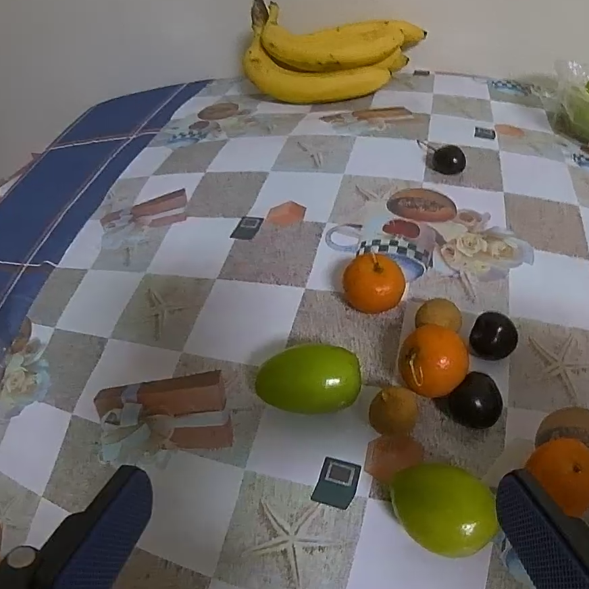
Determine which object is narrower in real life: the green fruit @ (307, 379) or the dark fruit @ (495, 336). The dark fruit
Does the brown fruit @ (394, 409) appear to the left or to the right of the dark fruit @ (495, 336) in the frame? Left
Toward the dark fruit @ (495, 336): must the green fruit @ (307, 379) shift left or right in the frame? Right
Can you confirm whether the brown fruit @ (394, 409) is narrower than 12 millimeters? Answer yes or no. No
